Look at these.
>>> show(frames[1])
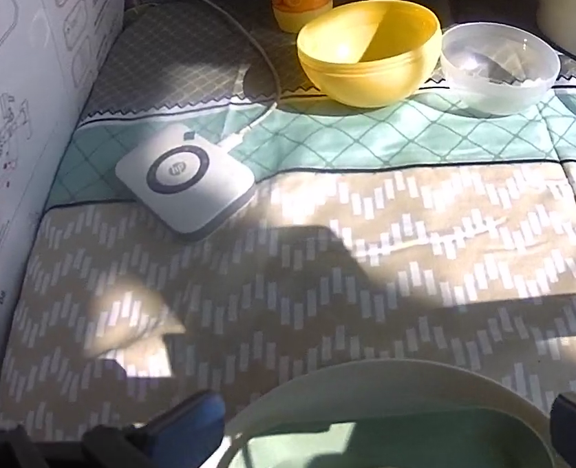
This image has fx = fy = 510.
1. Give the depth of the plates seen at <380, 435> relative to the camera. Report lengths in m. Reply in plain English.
Looks like 0.207 metres.
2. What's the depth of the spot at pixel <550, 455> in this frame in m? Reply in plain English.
I'd say 0.180 metres.
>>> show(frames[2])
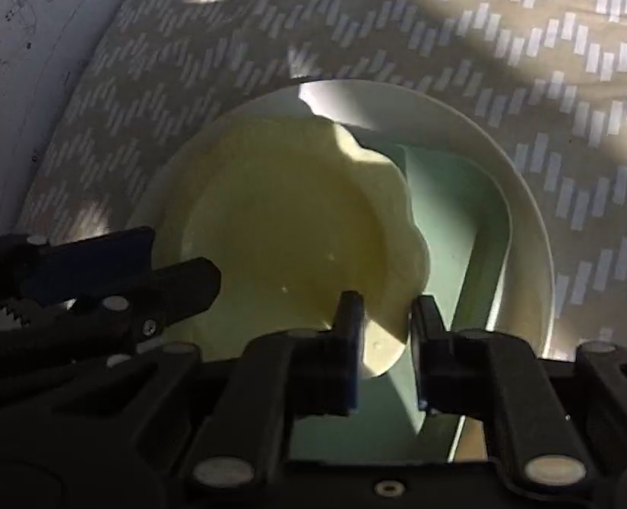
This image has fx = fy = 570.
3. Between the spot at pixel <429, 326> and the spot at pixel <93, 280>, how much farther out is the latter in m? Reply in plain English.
About 0.065 metres.
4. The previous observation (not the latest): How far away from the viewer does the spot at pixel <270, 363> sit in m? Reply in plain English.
Depth: 0.254 metres.
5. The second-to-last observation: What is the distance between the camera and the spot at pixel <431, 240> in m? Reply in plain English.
Around 0.285 metres.
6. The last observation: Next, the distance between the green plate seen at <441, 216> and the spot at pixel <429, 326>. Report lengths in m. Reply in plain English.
About 0.109 metres, straight-line.
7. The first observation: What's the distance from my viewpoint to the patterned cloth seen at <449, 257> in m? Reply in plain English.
Around 0.276 metres.
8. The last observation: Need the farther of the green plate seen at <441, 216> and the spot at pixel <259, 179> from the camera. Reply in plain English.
The green plate seen at <441, 216>.
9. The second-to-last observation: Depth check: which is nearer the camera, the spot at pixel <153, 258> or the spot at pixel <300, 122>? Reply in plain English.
The spot at pixel <153, 258> is the nearer one.
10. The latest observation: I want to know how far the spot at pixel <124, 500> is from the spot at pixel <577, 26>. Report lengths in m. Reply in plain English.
Close to 0.258 metres.
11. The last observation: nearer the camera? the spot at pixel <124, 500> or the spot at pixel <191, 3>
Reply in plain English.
Pretty sure it's the spot at pixel <124, 500>.
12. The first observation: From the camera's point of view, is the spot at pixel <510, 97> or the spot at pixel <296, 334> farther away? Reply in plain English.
It's the spot at pixel <510, 97>.
